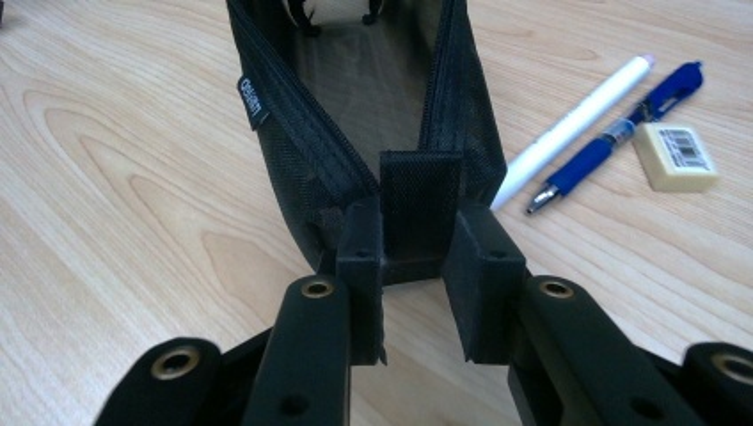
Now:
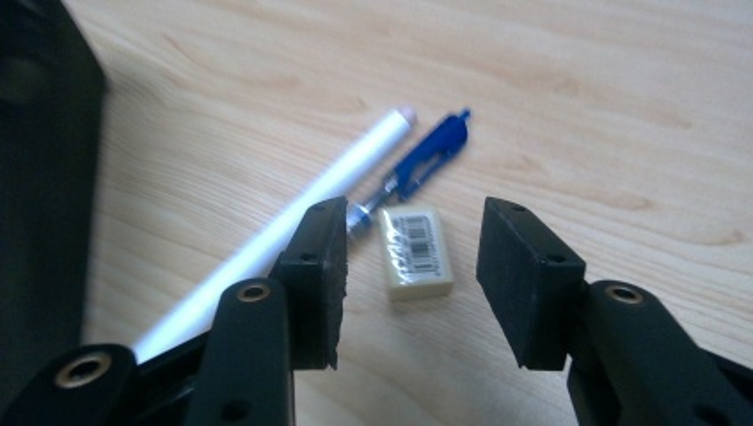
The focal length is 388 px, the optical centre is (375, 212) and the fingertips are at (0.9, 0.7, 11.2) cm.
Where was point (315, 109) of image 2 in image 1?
[553, 54]
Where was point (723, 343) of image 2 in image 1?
out of view
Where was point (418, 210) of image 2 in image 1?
[679, 126]
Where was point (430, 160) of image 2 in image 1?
[670, 98]
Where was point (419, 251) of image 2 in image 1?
[687, 153]
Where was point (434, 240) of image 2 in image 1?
[698, 147]
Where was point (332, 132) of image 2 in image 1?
[574, 72]
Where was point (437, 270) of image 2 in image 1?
[706, 166]
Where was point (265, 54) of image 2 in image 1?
[498, 11]
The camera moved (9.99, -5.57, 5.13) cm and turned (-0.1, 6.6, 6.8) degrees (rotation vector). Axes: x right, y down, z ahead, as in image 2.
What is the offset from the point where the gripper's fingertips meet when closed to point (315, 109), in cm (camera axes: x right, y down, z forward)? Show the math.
In image 1: (553, 54)
Lens distortion: small
Corrected for the turn = (553, 54) rotated by (0.1, -6.6, -6.8) degrees = (483, 43)
Parallax in x = 483 − 315 = 168 px
Pixels from centre = 483 − 375 = 108 px
Depth = (focal length × move right − pixels from centre × move ahead) / parallax = (388 × 9.99 − 108 × 5.13) / 168 = (3876.12 − 554.04) / 168 = 3322.08 / 168 = 19.8 cm
Right of the camera = (x − centre x) × depth / focal length = (315 − 375) × 19.8 / 388 = -3.1 cm
Down from the camera = (y − centre y) × depth / focal length = (109 − 212) × 19.8 / 388 = -5.3 cm
From the fingertips = (right, down, depth) − fingertips = (-3.1, -5.3, 19.8) − (0.9, 0.7, 11.2) = (-4.0, -6.0, 8.6) cm
If I closed now, would that point be between the fingertips? no
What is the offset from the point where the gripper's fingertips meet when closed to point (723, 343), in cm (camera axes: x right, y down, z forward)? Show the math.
In image 1: out of view, so can't triangulate
Depth ≈ 12.9 cm
Right of the camera = (x − centre x) × depth / focal length = (723 − 375) × 12.9 / 388 = 11.6 cm
Down from the camera = (y − centre y) × depth / focal length = (343 − 212) × 12.9 / 388 = 4.4 cm
From the fingertips = (right, down, depth) − fingertips = (11.6, 4.4, 12.9) − (0.9, 0.7, 11.2) = (10.7, 3.7, 1.7) cm
If I closed now, would that point be between the fingertips? no
